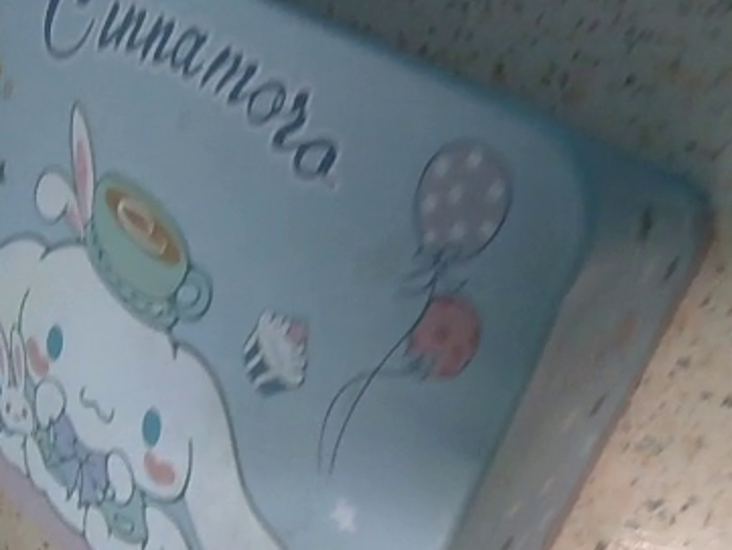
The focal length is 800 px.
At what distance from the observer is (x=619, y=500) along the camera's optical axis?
0.177 meters

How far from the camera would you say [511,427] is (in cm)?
11.3

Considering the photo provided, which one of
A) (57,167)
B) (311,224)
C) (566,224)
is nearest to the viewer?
(566,224)

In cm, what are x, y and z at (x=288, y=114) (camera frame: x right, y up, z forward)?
(-1.2, 2.6, 13.4)

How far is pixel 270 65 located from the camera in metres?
0.137

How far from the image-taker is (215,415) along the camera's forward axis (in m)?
0.147

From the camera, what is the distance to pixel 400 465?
0.399ft

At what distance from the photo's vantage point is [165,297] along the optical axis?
0.504 ft

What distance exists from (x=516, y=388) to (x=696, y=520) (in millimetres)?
85

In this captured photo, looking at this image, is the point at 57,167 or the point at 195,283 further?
the point at 57,167

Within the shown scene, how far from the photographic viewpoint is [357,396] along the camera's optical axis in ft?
0.414

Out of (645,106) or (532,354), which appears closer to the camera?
(532,354)

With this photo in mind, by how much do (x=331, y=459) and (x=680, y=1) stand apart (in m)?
0.120

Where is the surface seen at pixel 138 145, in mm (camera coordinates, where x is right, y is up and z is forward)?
(-42, 24, 157)

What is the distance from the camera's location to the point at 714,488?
0.163m

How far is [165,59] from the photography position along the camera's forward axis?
0.500 ft

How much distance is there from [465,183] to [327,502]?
0.057 m

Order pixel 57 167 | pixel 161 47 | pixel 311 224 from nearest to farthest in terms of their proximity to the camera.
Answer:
pixel 311 224
pixel 161 47
pixel 57 167

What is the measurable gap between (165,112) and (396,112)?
5.2 cm

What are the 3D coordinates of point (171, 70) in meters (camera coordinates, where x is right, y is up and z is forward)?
(-0.034, 0.036, 0.151)

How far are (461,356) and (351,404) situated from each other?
0.87 inches

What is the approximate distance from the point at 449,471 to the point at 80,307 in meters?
0.092

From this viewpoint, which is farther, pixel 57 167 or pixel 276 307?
pixel 57 167
